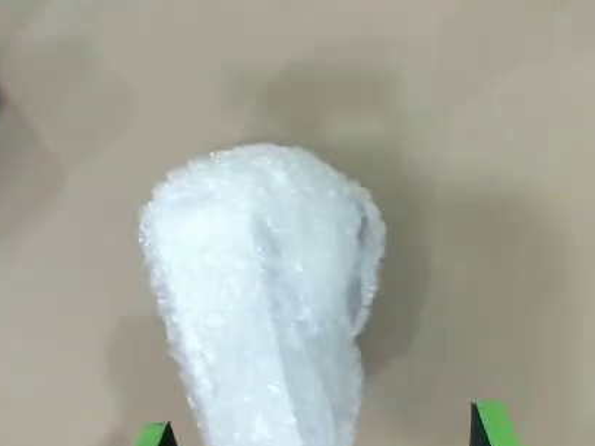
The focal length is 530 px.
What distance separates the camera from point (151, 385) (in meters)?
0.30

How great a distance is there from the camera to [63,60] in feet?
0.90

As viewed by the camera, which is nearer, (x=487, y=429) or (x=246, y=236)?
(x=487, y=429)

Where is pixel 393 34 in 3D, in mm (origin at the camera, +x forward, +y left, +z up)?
(254, -47, 96)

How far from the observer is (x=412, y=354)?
28.4 centimetres

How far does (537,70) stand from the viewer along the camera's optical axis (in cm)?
24.9

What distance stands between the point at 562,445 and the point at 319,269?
218 millimetres

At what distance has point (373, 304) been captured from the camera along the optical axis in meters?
0.28

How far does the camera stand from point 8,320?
1.010 ft

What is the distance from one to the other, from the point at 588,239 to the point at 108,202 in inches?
10.47

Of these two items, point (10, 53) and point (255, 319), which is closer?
point (255, 319)

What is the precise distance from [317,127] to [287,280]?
0.10m

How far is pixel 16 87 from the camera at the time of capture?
0.28 m

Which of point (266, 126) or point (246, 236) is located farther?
point (266, 126)

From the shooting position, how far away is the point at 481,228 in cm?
26.8

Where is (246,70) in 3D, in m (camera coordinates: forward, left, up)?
(0.265, 0.026, 0.078)

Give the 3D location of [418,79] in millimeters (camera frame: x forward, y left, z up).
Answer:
(257, -60, 73)

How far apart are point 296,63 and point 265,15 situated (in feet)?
0.10

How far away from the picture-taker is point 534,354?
0.28 m

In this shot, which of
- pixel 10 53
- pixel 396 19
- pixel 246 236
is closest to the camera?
pixel 246 236

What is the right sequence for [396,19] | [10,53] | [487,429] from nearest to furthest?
[487,429], [396,19], [10,53]

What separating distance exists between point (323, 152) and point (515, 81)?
10.6 centimetres

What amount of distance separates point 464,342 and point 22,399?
0.29m
